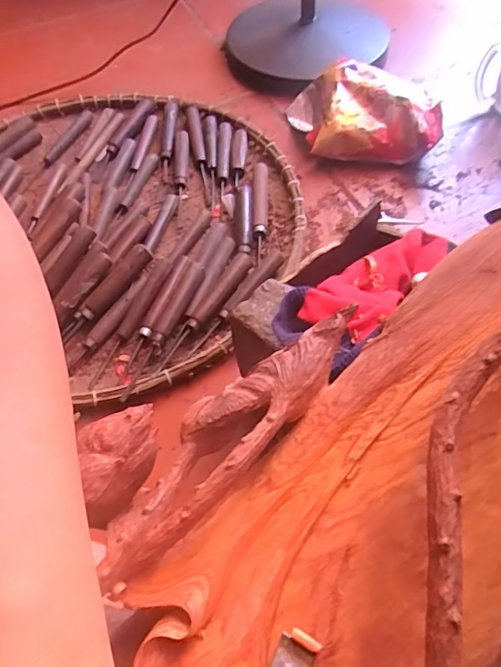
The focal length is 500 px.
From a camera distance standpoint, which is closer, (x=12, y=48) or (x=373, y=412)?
(x=373, y=412)

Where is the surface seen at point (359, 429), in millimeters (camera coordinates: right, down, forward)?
(50, 44, 228)

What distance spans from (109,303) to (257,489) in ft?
1.279

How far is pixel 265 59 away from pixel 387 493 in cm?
75.7

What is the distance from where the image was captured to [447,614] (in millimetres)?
159

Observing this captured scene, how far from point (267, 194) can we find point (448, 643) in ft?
1.910

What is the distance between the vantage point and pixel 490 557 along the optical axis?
0.198 metres

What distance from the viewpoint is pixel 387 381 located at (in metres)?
0.232

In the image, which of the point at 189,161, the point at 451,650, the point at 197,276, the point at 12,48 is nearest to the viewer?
the point at 451,650

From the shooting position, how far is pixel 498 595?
199 mm

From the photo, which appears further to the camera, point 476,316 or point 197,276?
point 197,276

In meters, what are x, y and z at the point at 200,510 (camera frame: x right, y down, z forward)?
(-0.022, 0.077, 0.218)

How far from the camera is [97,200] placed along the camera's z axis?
683mm

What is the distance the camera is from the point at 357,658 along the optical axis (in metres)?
0.191

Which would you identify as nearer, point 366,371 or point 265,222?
point 366,371

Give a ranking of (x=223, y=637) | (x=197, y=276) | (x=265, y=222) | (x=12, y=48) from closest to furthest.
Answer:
(x=223, y=637) < (x=197, y=276) < (x=265, y=222) < (x=12, y=48)

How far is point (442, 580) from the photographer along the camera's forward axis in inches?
6.43

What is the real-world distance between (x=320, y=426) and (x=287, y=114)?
637mm

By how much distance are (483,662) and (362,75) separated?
682 mm

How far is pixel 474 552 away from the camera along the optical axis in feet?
0.646

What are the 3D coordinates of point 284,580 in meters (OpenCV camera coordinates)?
(0.014, 0.102, 0.206)

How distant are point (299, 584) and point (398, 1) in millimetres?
1033

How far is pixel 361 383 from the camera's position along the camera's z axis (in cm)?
24.1
